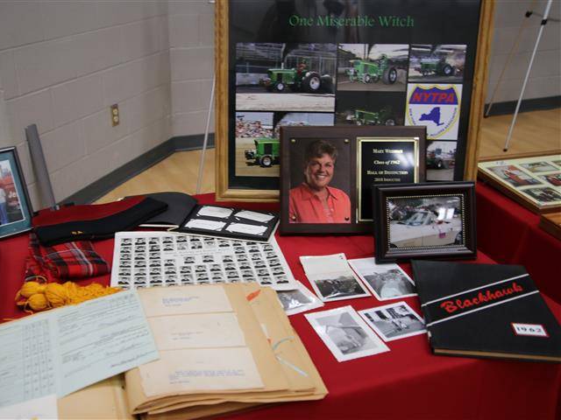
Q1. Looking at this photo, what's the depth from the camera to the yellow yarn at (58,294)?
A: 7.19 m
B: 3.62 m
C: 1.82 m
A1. C

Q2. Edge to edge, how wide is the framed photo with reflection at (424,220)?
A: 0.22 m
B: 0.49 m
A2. A

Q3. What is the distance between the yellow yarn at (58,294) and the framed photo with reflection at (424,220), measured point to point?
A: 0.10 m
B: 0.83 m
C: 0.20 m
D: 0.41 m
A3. B

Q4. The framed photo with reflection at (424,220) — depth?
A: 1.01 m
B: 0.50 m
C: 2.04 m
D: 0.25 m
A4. C

